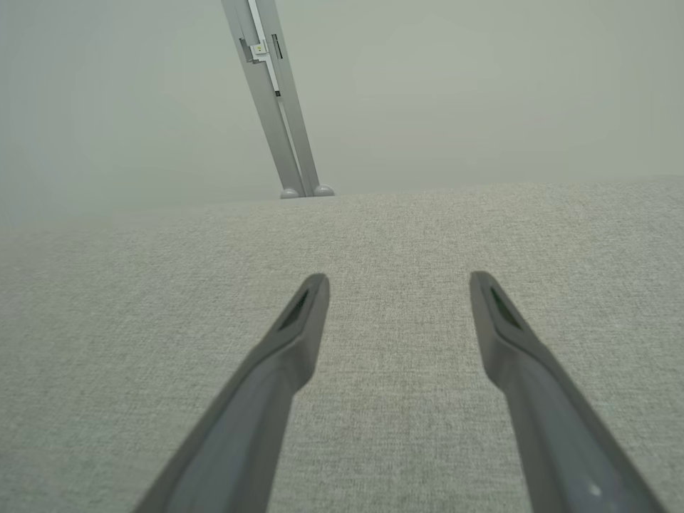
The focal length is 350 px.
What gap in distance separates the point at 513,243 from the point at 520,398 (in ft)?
0.648

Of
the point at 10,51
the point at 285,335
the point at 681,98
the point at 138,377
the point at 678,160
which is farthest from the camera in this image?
the point at 10,51

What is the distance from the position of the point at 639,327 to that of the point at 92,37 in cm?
83.8

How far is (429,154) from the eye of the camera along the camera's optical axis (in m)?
0.629

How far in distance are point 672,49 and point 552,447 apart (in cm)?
70.3

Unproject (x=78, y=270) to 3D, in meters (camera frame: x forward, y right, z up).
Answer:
(0.326, -0.225, -0.012)

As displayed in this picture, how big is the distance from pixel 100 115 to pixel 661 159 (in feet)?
3.386

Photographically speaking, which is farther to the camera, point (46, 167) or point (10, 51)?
point (46, 167)

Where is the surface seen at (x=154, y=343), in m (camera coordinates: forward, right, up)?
(0.229, -0.114, -0.053)

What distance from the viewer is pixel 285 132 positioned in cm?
66.0

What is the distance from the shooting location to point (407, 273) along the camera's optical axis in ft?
0.781

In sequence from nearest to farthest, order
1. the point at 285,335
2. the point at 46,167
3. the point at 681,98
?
the point at 285,335
the point at 681,98
the point at 46,167

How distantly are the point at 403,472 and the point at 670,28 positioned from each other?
696mm

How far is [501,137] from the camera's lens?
58.6 cm

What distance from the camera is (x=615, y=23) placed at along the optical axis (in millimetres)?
457

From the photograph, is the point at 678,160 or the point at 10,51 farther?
the point at 10,51

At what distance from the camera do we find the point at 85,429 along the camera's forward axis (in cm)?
18.9

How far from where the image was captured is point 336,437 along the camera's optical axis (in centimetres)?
15.8

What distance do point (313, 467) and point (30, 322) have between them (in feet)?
0.817

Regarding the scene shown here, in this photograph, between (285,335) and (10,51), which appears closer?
(285,335)

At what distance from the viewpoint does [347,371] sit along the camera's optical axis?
18.3 cm

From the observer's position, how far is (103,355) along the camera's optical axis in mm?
229

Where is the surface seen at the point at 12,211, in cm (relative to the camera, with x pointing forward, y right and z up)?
(88.8, -76.7, 10.4)
